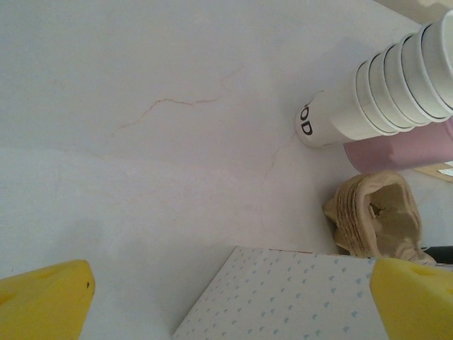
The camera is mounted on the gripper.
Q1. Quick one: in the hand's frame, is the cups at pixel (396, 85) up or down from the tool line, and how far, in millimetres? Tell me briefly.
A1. The gripper should go 33 mm up.

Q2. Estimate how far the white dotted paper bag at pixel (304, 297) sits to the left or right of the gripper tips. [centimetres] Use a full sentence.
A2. For the fingers to line up with the white dotted paper bag at pixel (304, 297), the hand should shift 4.7 cm to the right.

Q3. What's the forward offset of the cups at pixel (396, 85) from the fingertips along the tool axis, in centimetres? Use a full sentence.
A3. The fingertips would draw even with the cups at pixel (396, 85) after a forward move of 18.7 cm.

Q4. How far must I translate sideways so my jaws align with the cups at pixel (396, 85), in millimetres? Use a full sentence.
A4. In the left-right direction, the cups at pixel (396, 85) is displaced from the claw by 149 mm to the right.

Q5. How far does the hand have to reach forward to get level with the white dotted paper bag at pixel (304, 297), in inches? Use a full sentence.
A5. To be level with the white dotted paper bag at pixel (304, 297), the gripper must still advance 2.1 in.

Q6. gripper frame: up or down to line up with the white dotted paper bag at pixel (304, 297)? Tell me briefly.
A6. Go down.

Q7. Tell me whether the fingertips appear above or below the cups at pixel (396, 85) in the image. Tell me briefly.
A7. In the image, the fingertips are below the cups at pixel (396, 85).

